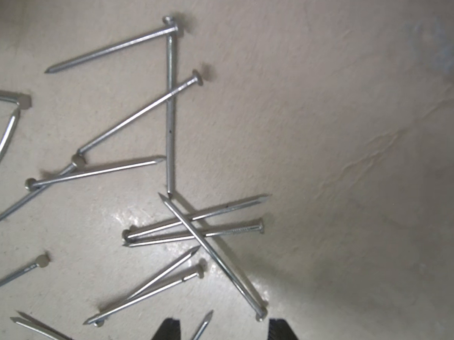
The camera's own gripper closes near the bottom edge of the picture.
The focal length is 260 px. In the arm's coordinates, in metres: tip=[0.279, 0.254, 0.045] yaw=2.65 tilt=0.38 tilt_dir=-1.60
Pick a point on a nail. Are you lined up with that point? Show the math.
Nail: pixel (257, 304)
Spot straight below the gripper: (236, 293)
Gap right in the image ≈ 0.010 m
Gap up in the image ≈ -0.004 m
Image right, in the arm's axes = (cos(yaw), sin(yaw)) = (cos(2.65), sin(2.65)) = (-0.882, 0.472)
Image up, in the arm's axes = (-sin(yaw), cos(yaw)) = (-0.472, -0.882)
Move = gap right × image right + gap up × image up = 0.010 × (-0.882, 0.472) + (-0.004) × (-0.472, -0.882) = (-0.007, 0.008) m
Target = tip + move = (0.279, 0.254) + (-0.007, 0.008) = (0.272, 0.262) m
Length of the move = √((-0.007)² + 0.008²) = 0.011 m
Lined up (within 0.02 m)? 0.011 < 0.02, so yes
